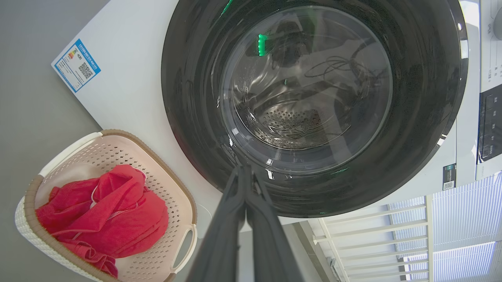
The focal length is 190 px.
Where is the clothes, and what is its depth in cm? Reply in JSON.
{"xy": [110, 219], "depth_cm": 32.6}
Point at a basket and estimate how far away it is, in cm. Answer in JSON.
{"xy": [155, 159], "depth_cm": 41.2}
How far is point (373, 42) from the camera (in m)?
0.280
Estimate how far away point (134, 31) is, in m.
0.313
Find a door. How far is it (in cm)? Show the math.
Pixel: (188, 97)
Endpoints: (165, 109), (459, 109)
Span in pixels = 459 - 165 = 294 px
Actual span ≈ 46.3 cm
Depth = focal length · actual span / span in pixels = 190 · 46.3 / 294 = 29.9 cm
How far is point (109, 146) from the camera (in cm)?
37.0
